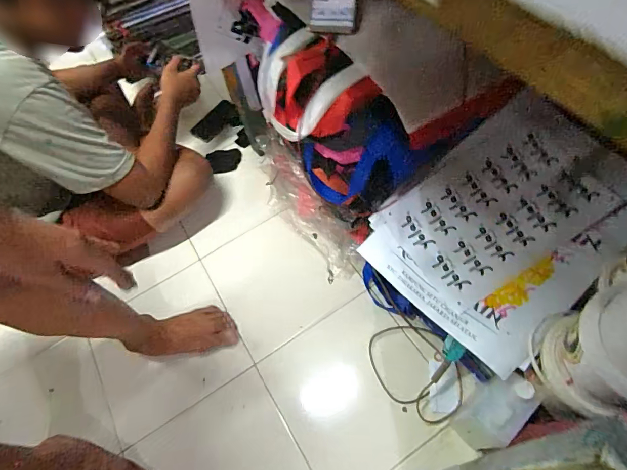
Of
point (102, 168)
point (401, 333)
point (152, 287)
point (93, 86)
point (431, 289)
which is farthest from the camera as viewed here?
point (93, 86)

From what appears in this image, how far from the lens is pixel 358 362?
80.3 cm

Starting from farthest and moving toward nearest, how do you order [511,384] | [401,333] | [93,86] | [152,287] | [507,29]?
1. [93,86]
2. [152,287]
3. [401,333]
4. [511,384]
5. [507,29]

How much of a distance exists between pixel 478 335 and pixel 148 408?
67.2cm

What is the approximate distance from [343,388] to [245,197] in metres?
0.54

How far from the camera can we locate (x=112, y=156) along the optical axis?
2.408 ft

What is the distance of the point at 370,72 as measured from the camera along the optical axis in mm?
564

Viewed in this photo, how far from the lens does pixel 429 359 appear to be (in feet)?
2.53

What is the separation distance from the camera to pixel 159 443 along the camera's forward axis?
2.493ft

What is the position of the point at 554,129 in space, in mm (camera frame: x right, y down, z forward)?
(410, -180, 641)

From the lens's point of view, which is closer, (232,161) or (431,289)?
(431,289)

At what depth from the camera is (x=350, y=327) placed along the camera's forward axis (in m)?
0.83

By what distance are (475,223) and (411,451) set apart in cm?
42.9

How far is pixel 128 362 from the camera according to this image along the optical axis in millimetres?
851

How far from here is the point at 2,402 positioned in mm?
809

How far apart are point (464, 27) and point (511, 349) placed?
0.45m

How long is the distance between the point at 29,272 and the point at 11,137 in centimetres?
38.9

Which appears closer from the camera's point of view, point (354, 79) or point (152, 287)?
point (354, 79)

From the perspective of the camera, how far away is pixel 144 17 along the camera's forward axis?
3.742 ft

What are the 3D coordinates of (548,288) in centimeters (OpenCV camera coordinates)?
(34.9, 7.9, 56.4)

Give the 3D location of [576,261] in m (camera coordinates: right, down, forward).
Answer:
(0.396, 0.040, 0.572)

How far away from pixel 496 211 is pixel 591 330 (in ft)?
0.89

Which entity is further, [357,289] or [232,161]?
[232,161]
